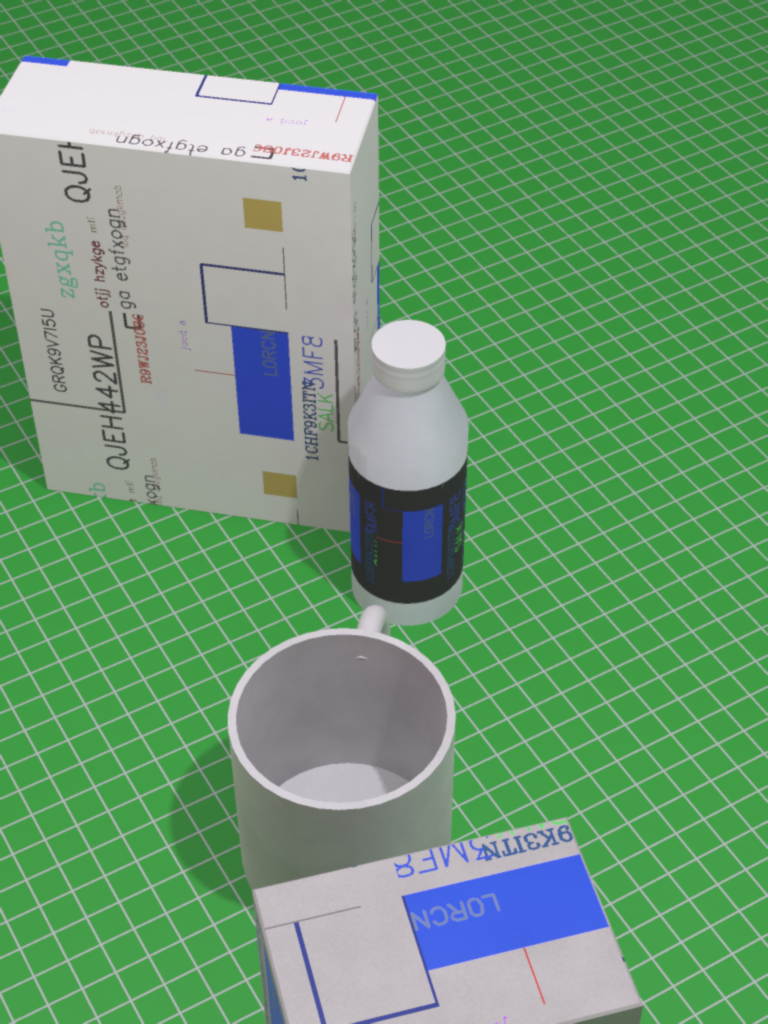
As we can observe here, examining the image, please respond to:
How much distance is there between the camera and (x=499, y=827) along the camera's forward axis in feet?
2.531

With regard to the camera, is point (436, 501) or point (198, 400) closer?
point (436, 501)

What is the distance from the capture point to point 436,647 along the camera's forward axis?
839 millimetres

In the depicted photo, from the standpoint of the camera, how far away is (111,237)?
2.577 feet

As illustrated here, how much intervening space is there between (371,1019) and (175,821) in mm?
266

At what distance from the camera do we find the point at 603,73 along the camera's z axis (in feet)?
3.801

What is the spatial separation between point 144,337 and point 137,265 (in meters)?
0.040

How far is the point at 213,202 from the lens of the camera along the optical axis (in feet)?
2.498

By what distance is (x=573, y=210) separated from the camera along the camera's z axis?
1.062m

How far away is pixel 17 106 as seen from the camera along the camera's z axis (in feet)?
2.526

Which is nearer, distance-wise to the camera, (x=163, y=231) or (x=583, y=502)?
(x=163, y=231)

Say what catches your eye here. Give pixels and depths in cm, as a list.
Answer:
- box [192,283]: 79.5 cm

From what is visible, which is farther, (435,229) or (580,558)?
(435,229)

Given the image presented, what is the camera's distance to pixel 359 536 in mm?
821

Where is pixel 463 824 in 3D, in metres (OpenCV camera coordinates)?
(0.033, 0.129, 0.773)

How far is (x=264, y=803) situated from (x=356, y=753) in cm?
10.2

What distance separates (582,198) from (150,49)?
30.5 cm

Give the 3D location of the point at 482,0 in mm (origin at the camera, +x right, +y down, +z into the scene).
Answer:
(64, -333, 1218)
